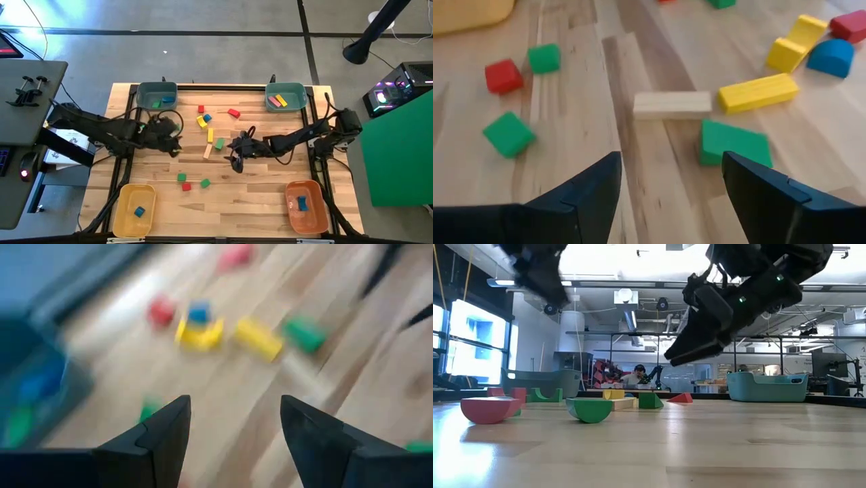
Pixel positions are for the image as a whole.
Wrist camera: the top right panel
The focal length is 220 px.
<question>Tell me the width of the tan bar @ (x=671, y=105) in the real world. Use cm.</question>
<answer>Somewhere near 2.6 centimeters.</answer>
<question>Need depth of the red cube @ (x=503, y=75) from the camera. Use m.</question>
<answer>Around 0.239 meters.</answer>
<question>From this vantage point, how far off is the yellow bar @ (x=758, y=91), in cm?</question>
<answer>The yellow bar @ (x=758, y=91) sits about 20.6 centimeters away.</answer>
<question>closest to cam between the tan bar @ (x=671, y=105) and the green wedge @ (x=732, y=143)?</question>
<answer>The nearer one is the green wedge.</answer>
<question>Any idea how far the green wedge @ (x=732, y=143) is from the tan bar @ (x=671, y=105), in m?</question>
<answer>About 0.064 meters, straight-line.</answer>
